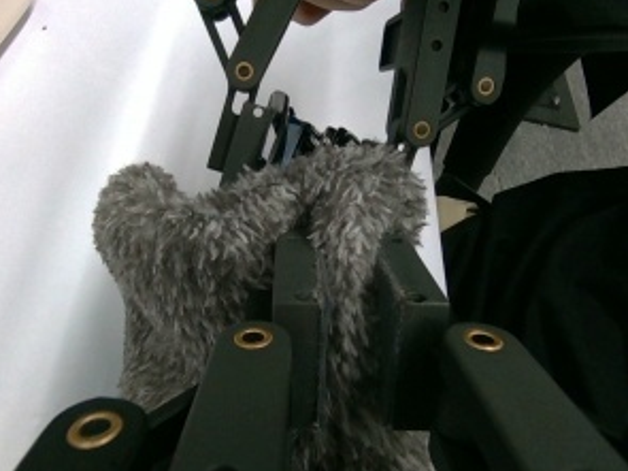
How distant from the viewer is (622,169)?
17.52 inches

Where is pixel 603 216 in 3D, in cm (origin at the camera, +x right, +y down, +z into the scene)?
(22.7, -1.5, 36.9)

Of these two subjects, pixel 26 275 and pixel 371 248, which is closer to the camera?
pixel 371 248

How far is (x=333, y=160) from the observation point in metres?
0.114

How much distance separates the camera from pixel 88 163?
0.268 metres

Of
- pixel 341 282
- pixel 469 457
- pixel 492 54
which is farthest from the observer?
pixel 492 54

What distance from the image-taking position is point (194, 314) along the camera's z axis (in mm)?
98

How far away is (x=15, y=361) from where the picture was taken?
8.38 inches

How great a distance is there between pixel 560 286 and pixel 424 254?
12.0cm

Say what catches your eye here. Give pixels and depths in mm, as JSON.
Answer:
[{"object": "sock", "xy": [228, 248], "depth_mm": 95}]

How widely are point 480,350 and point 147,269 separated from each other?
0.072 meters

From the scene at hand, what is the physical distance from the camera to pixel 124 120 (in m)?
0.287

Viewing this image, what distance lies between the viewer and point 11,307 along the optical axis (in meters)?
0.223

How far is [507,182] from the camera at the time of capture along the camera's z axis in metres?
1.262

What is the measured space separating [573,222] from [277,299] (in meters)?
0.364

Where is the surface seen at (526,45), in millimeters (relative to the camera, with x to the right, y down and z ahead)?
(175, -156, 385)

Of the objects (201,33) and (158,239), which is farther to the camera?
(201,33)

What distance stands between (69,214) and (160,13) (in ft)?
0.579
